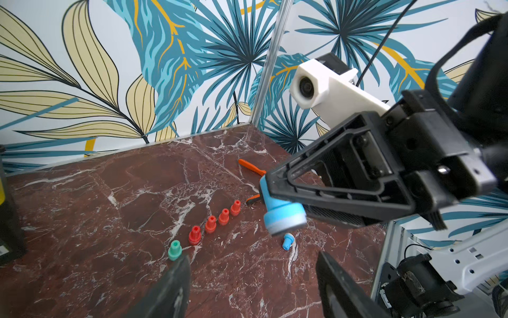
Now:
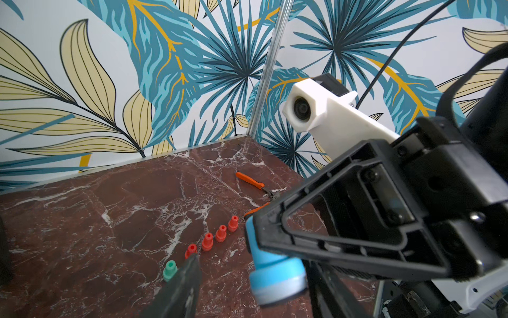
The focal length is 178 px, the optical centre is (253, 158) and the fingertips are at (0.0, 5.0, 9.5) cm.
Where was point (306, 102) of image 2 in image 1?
[310, 81]
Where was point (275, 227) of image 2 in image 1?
[282, 181]
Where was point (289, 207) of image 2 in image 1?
[293, 166]
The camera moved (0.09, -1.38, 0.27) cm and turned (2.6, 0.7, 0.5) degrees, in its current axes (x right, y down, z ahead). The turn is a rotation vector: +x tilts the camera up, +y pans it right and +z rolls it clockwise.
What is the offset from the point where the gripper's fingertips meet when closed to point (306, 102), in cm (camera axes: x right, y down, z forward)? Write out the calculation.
In image 1: (310, 81)
Lens distortion: small, but non-square pixels can throw off triangulation
Estimated depth ≈ 14.5 cm
Right of the camera ≈ 4.3 cm
Down from the camera ≈ -4.2 cm
From the fingertips = (right, down, depth) − fingertips = (4.3, -4.2, 14.5) − (0.0, 5.0, 9.5) = (4.3, -9.2, 5.0) cm
Between the fingers? no
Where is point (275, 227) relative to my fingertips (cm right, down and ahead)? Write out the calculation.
In image 1: (282, 181)
Lens distortion: small, but non-square pixels can throw off triangulation
Estimated depth ≈ 8.1 cm
Right of the camera ≈ 1.0 cm
Down from the camera ≈ 3.0 cm
From the fingertips = (right, down, depth) − fingertips = (1.0, 3.0, 8.1) − (0.0, 5.0, 9.5) = (1.0, -2.0, -1.4) cm
Between the fingers? no
